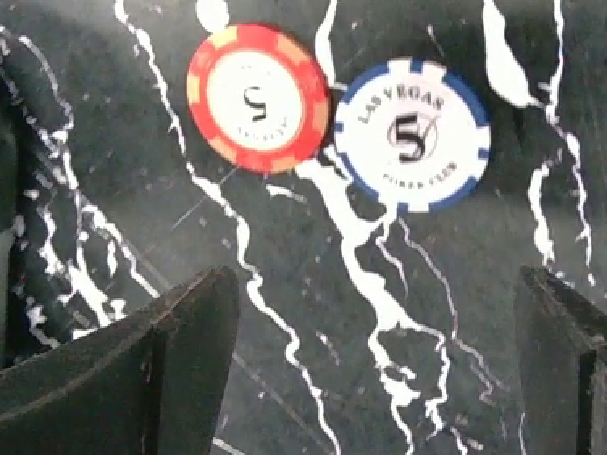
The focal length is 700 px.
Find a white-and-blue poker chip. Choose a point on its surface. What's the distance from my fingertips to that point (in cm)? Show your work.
Where the fingertips would meet: pixel (371, 282), depth ≈ 14.9 cm
White-and-blue poker chip: pixel (414, 131), depth ≈ 17.4 cm
Forward = object depth - fingertip depth = 17.4 - 14.9 = 2.5 cm
Right of the fingertips ≈ 0.9 cm
Down from the fingertips ≈ -3.4 cm
Straight-line distance = √(forward² + right² + down²) = √(2.5² + 0.9² + (-3.4)²) = 4.3 cm
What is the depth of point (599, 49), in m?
0.157
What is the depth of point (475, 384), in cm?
20.8
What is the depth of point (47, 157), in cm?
21.2
